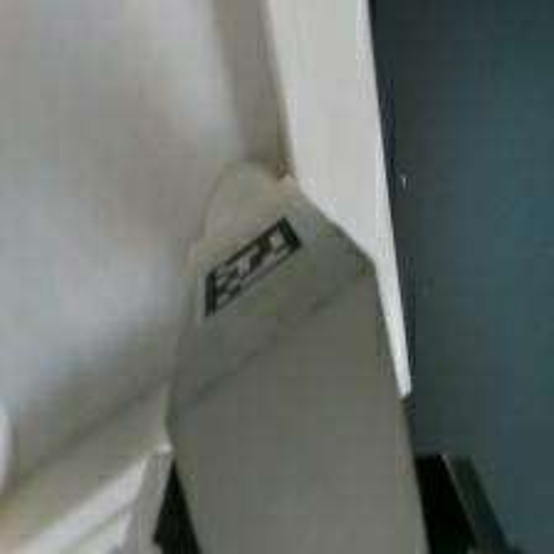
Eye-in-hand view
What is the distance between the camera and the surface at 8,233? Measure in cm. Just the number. 13.1
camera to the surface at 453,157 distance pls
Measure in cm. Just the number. 15.8
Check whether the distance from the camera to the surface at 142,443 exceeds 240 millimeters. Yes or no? No
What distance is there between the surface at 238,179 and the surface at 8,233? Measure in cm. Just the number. 7.8
